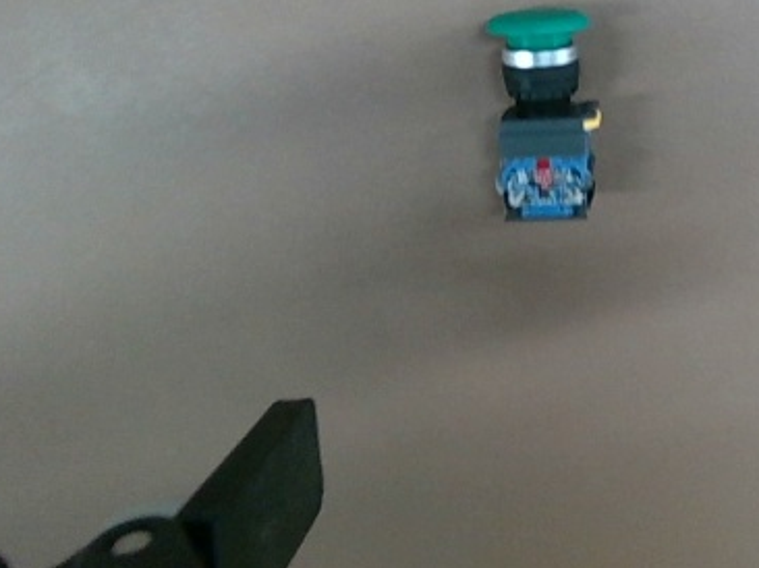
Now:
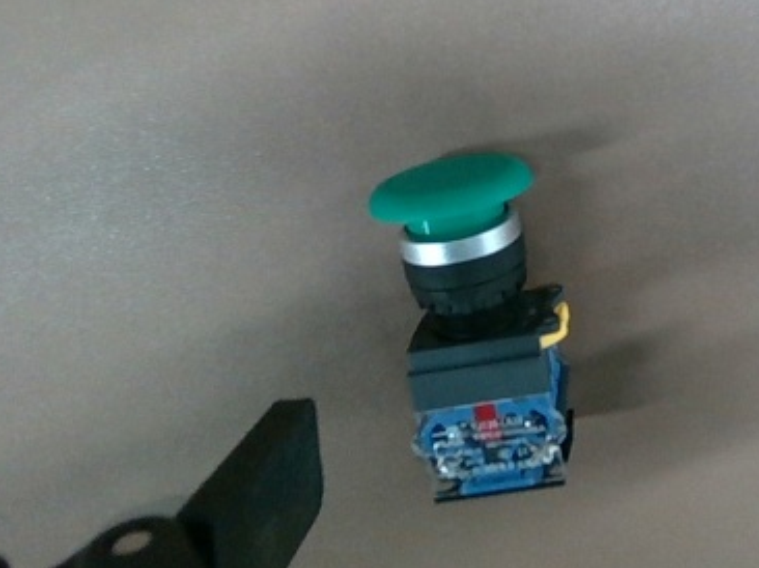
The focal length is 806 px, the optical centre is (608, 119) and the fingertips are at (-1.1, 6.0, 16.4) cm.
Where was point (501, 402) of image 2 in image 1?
[554, 159]
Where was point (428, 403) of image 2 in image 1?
[508, 154]
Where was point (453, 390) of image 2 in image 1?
[525, 147]
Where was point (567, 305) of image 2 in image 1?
[600, 113]
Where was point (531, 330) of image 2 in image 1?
[579, 116]
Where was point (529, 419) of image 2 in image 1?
[570, 172]
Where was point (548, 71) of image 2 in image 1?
out of view
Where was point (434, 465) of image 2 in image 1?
[506, 197]
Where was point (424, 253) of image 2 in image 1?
[516, 59]
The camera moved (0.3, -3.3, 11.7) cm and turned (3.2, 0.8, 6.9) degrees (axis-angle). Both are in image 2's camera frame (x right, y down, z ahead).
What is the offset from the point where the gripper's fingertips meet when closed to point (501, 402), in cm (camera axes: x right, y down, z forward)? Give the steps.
Match in image 1: (554, 159)
Lens distortion: small
Corrected for the turn = (554, 159) rotated by (-3.2, -0.8, -6.9) degrees = (550, 211)
Disparity in y = 211 - 402 = -191 px
Pixels from centre = 211 - 119 = 92 px
Depth = (focal length * move down - pixels from centre * move ahead) / disparity = (806 * (-3.3) - 92 * 11.7) / (-191) = (-2659.8 - 1076.4) / (-191) = -3736.2 / (-191) = 19.6 cm
Right of the camera = (x - centre x) * depth / focal length = (501 - 608) * 19.6 / 806 = -2.6 cm
Down from the camera = (y - centre y) * depth / focal length = (402 - 119) * 19.6 / 806 = 6.9 cm
Offset = (right, down, depth) - fingertips = (-2.6, 6.9, 19.6) - (-1.1, 6.0, 16.4) = (-1.5, 0.9, 3.2) cm
Would closing now pinch that exact spot? no
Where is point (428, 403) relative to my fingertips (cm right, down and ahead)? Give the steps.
Match in image 1: (508, 154)
Lens distortion: small
Corrected for the turn = (508, 154) rotated by (-3.2, -0.8, -6.9) degrees = (504, 212)
Disparity in y = 212 - 403 = -191 px
Pixels from centre = 212 - 119 = 93 px
Depth = (focal length * move down - pixels from centre * move ahead) / disparity = (806 * (-3.3) - 93 * 11.7) / (-191) = (-2659.8 - 1088.1) / (-191) = -3747.9 / (-191) = 19.6 cm
Right of the camera = (x - centre x) * depth / focal length = (428 - 608) * 19.6 / 806 = -4.4 cm
Down from the camera = (y - centre y) * depth / focal length = (403 - 119) * 19.6 / 806 = 6.9 cm
Offset = (right, down, depth) - fingertips = (-4.4, 6.9, 19.6) - (-1.1, 6.0, 16.4) = (-3.3, 0.9, 3.2) cm
Would closing now pinch that exact spot? no
